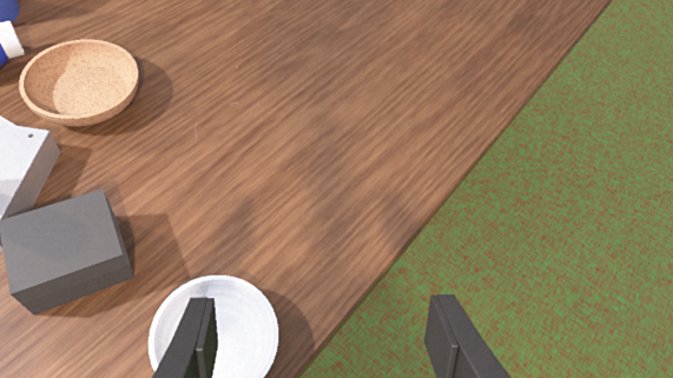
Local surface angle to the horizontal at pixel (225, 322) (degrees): 0°
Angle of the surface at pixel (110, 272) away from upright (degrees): 0°
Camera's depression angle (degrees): 56°
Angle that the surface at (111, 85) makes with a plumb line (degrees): 90°
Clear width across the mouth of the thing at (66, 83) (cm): 8.9 centimeters
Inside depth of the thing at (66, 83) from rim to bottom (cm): 2.0 centimeters
